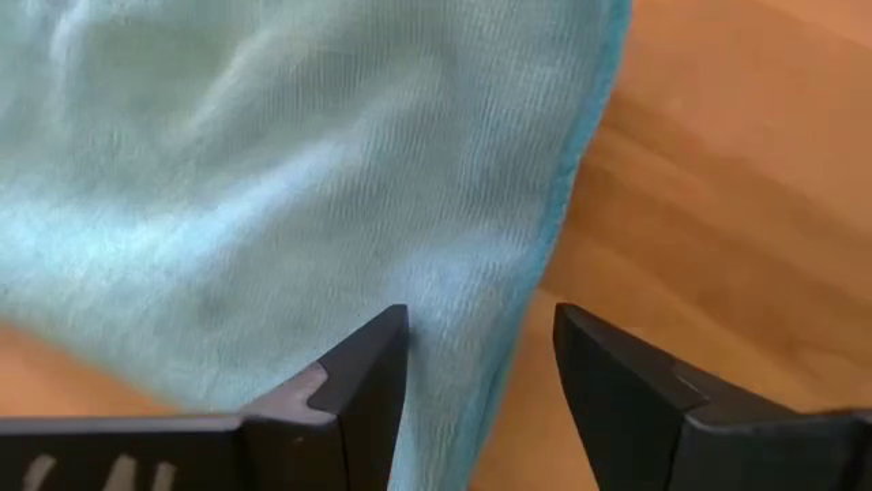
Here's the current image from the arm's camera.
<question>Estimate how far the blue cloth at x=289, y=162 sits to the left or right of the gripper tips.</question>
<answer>55 mm left</answer>
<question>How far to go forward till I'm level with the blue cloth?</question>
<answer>32 mm</answer>
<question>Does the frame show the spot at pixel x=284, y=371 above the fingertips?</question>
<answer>no</answer>
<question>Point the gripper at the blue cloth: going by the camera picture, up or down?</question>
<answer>up</answer>
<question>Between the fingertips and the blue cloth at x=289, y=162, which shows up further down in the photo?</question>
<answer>the fingertips</answer>
